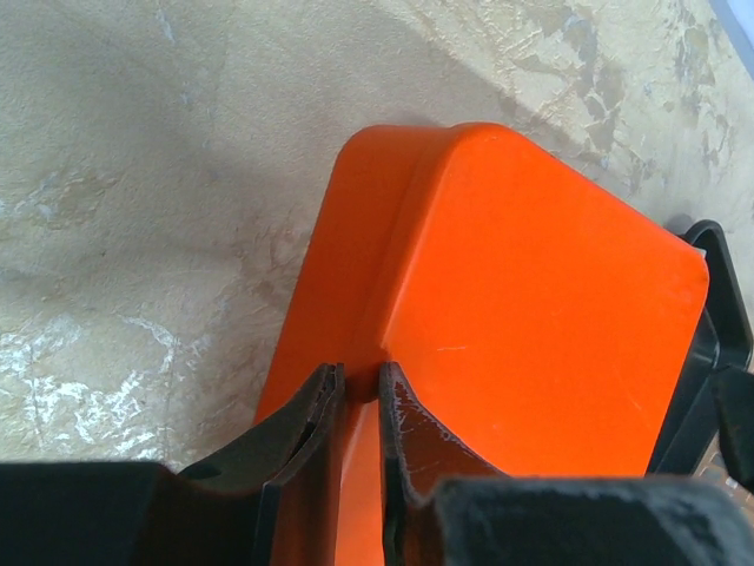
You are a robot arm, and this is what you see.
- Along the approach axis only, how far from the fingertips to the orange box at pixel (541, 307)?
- about 1.4 inches
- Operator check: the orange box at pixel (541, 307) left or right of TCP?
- right
